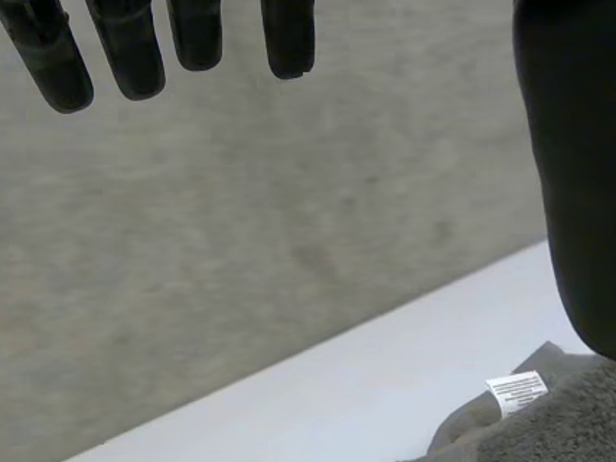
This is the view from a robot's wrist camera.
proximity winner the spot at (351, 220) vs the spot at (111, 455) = The spot at (111, 455)
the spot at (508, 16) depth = 752 millimeters
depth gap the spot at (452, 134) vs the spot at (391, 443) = 251 millimeters
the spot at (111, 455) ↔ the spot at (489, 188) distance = 569 millimeters
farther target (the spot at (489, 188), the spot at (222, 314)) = The spot at (489, 188)
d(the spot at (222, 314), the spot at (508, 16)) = 536 millimeters
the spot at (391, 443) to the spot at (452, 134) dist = 415 millimeters
